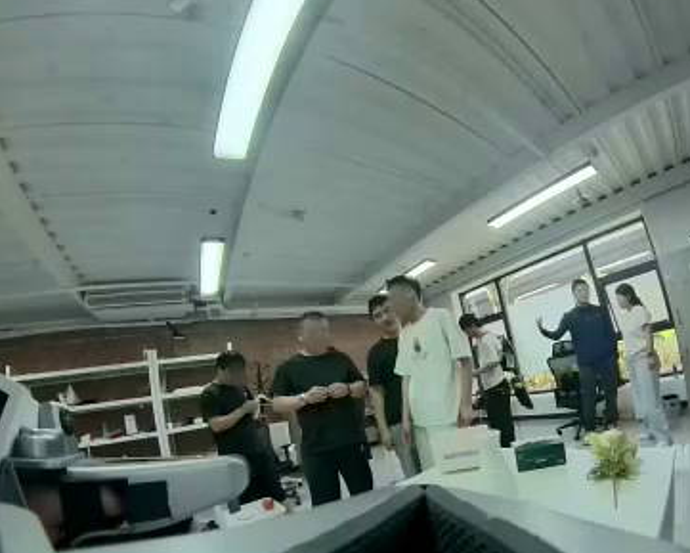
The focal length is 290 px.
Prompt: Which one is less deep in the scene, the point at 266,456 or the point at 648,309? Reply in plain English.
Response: Of the point at 266,456 and the point at 648,309, the lower depth value goes to the point at 266,456.

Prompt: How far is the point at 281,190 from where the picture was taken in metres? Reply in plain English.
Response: The depth of the point at 281,190 is 2.60 m.

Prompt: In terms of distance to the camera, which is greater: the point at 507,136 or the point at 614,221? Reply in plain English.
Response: Out of the point at 507,136 and the point at 614,221, the one further from the camera is the point at 614,221.

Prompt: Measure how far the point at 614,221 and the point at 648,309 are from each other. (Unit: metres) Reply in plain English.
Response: The direct distance between the point at 614,221 and the point at 648,309 works out to 1.26 m.

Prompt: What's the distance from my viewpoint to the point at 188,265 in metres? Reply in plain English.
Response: The estimated depth of the point at 188,265 from the camera is 3.47 m.

